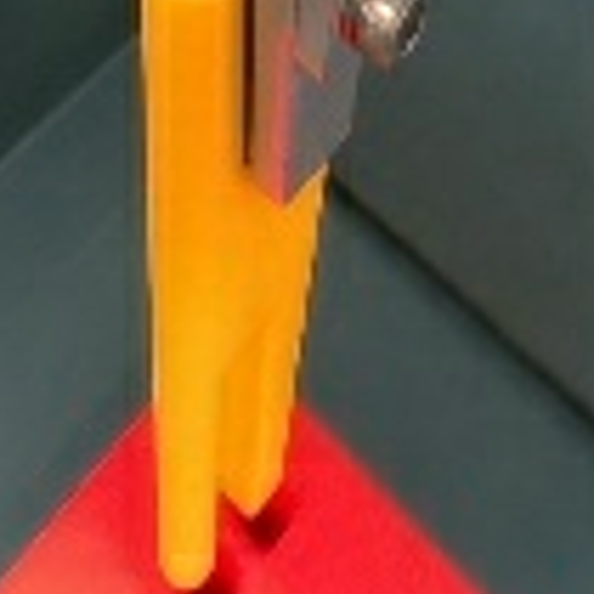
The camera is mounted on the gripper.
point <104, 534> distance from lens: 10.9 inches.
depth reading for point <381, 336>: 14.9 inches.
measured distance point <381, 336> to point <138, 149>: 5.1 inches.
Euclidean distance point <472, 387> to point <110, 330>: 5.9 inches.
